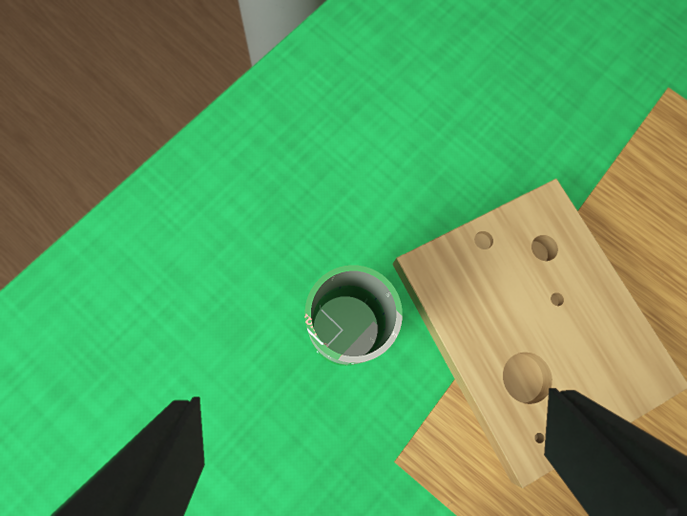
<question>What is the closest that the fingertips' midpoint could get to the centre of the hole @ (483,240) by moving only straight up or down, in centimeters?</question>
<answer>12 centimeters</answer>
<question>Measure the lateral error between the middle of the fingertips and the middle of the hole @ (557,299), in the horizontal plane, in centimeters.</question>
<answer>13 centimeters</answer>
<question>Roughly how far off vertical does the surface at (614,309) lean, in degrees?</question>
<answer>90°</answer>
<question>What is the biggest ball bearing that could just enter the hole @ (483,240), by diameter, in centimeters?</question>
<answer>1 centimeter</answer>
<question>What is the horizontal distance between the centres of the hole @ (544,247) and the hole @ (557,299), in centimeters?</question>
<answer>3 centimeters</answer>
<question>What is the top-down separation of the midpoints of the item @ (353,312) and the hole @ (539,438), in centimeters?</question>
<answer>11 centimeters</answer>
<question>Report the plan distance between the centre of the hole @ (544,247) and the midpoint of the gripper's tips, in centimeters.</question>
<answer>14 centimeters</answer>
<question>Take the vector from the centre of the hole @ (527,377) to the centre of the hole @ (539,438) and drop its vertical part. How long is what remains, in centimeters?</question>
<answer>3 centimeters</answer>
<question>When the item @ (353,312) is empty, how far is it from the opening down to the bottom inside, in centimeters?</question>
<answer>6 centimeters</answer>
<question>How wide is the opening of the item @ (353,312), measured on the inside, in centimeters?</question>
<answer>4 centimeters</answer>
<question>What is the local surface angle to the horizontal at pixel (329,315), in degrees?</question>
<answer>0°</answer>
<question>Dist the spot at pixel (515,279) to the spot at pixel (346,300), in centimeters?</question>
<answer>9 centimeters</answer>
